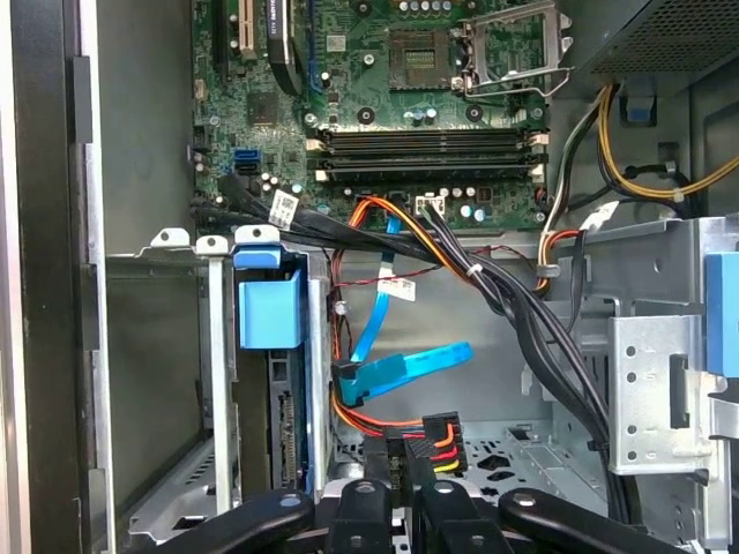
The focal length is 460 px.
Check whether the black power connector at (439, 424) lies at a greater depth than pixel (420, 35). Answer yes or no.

no

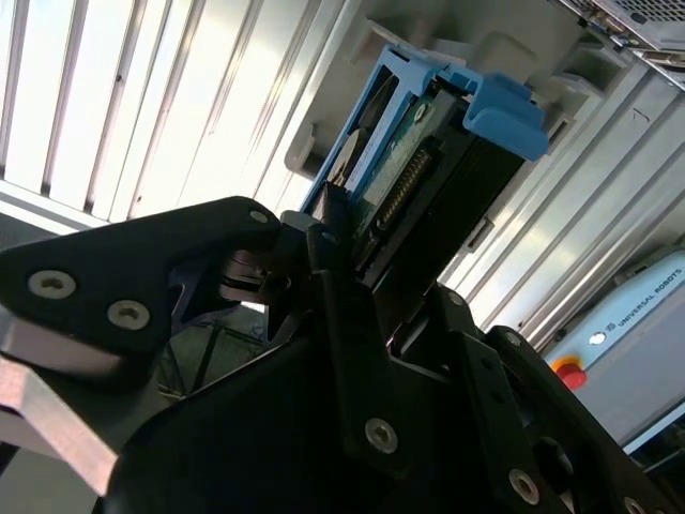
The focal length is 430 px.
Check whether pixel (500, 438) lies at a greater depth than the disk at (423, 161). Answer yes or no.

no

